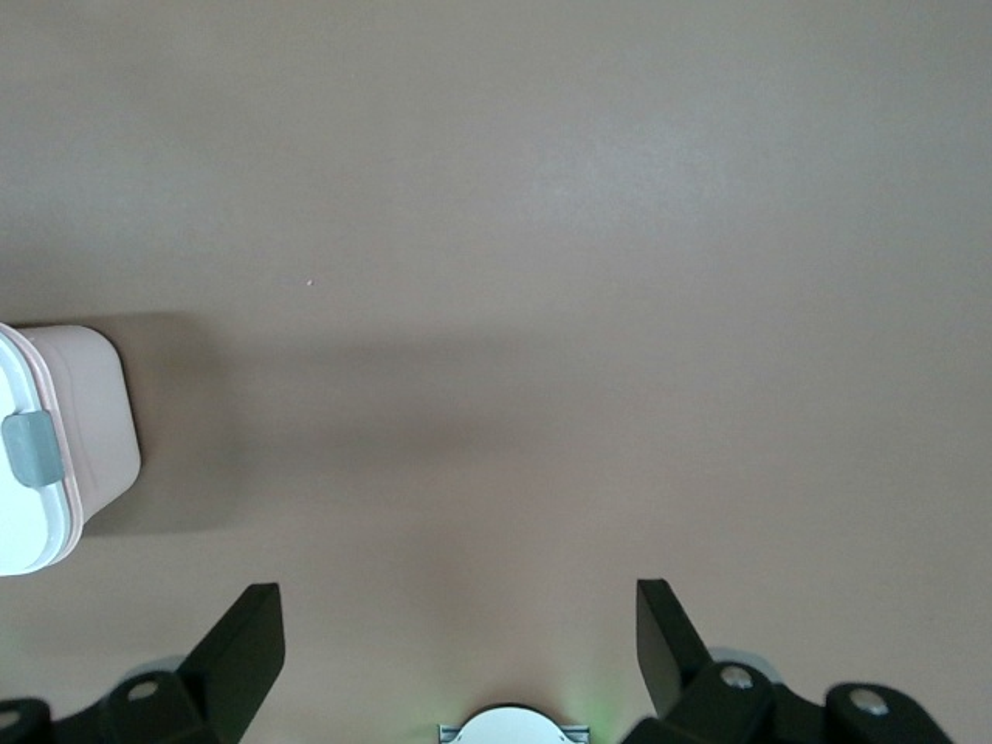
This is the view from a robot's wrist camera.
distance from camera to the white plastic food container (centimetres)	54
